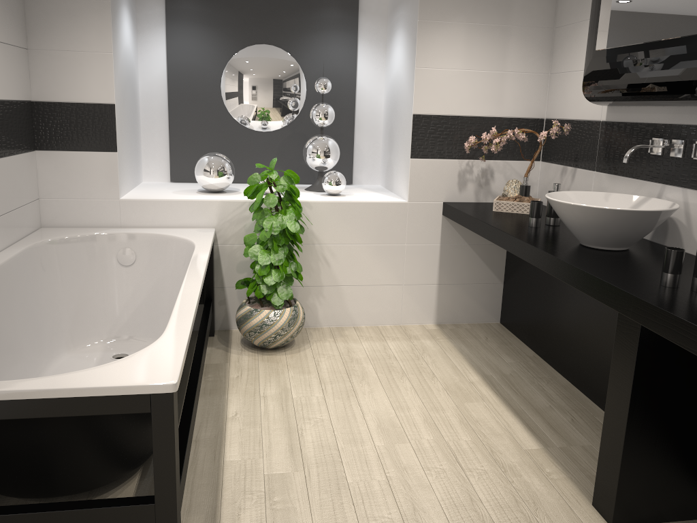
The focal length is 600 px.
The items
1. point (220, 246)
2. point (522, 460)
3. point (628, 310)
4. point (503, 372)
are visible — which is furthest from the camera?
point (220, 246)

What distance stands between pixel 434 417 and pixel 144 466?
51.7 inches

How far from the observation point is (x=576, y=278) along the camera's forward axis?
2.36 metres

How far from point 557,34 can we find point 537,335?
1.88m

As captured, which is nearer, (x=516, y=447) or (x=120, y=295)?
(x=516, y=447)

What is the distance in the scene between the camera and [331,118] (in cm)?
416

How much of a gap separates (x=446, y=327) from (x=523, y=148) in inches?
51.0

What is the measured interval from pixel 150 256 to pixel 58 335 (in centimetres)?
65

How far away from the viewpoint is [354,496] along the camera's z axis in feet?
7.45

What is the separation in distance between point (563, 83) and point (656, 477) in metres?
2.42

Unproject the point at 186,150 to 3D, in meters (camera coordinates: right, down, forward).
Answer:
(-1.19, -0.66, 4.41)

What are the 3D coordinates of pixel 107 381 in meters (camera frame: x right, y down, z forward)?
(-0.66, 0.38, 1.64)

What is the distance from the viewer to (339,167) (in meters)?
4.62

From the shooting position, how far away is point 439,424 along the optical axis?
9.22ft

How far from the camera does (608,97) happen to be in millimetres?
3000

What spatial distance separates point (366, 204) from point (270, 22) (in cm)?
155

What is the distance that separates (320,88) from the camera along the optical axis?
4123 mm

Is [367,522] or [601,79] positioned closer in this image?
[367,522]

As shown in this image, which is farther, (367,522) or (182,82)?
(182,82)

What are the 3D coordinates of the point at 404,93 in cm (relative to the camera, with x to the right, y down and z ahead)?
(37, -98, 399)

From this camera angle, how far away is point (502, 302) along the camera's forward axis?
417 centimetres

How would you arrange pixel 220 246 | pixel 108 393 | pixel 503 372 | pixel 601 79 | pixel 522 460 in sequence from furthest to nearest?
pixel 220 246, pixel 503 372, pixel 601 79, pixel 522 460, pixel 108 393

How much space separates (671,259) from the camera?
6.88ft
